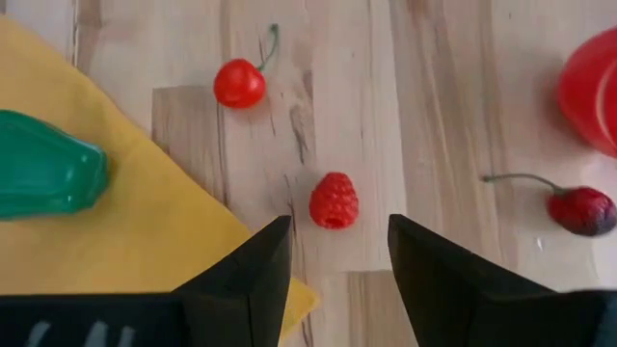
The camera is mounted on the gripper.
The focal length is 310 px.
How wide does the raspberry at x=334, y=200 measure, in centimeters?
2.2 centimetres
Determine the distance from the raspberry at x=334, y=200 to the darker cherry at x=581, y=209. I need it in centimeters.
11.0 centimetres
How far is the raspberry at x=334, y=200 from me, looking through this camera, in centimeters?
13.9 centimetres
